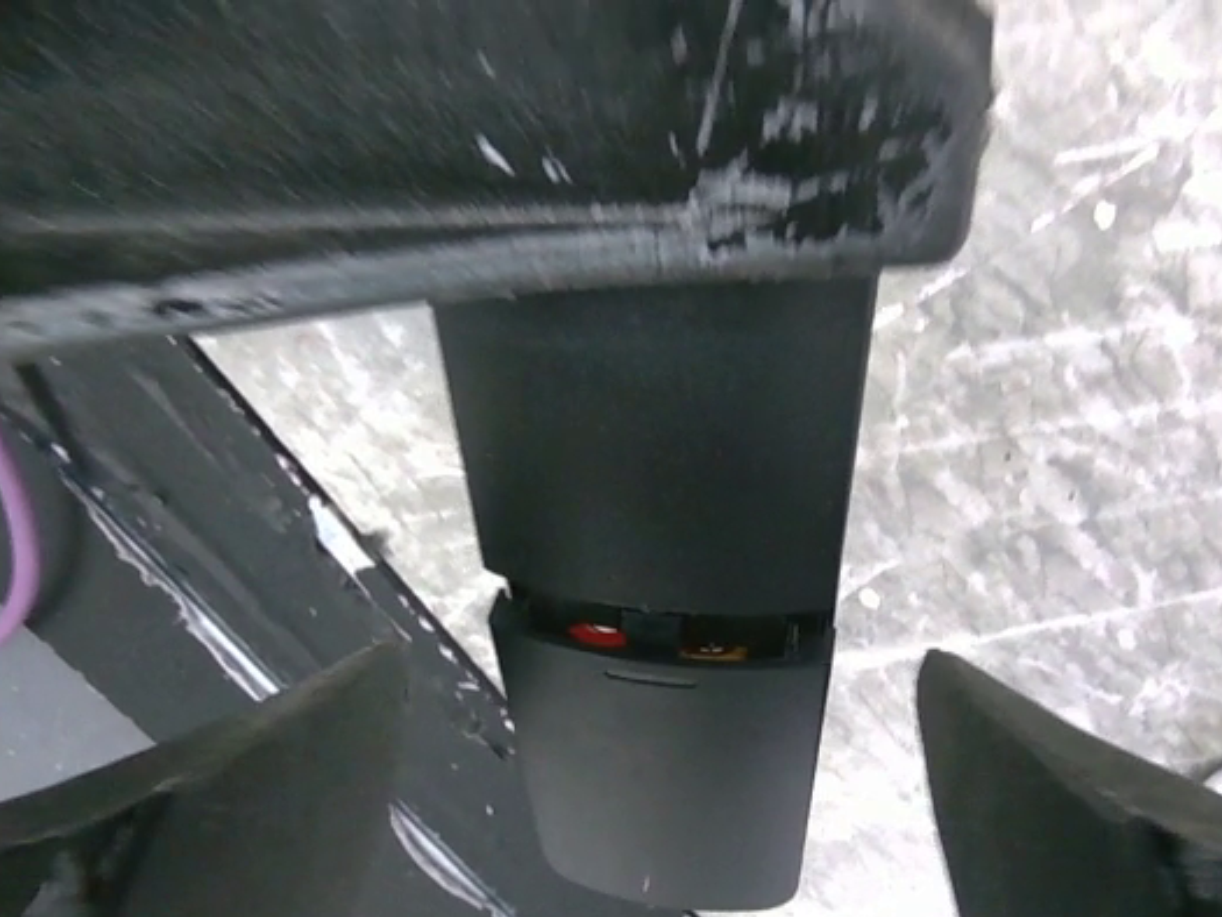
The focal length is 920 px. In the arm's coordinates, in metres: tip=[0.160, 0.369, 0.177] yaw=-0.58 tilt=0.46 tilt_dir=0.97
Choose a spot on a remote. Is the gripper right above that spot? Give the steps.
Remote: at (662, 441)
Going straight down, the gripper lands at: (657, 667)
Gap right in the image ~ 0.003 m
Gap up in the image ~ 0.054 m
Image right, in the arm's axes = (cos(yaw), sin(yaw)) = (cos(-0.58), sin(-0.58)) = (0.836, -0.548)
Image up, in the arm's axes = (-sin(yaw), cos(yaw)) = (0.548, 0.836)
Move = gap right * image right + gap up * image up = 0.003 * (0.836, -0.548) + 0.054 * (0.548, 0.836) = (0.032, 0.043) m
New position = tip + move = (0.160, 0.369) + (0.032, 0.043) = (0.192, 0.412) m
Length of the move = sqrt(0.032**2 + 0.043**2) = 0.054 m
Lined up (within 0.02 m)? 0.054 >= 0.02, so no
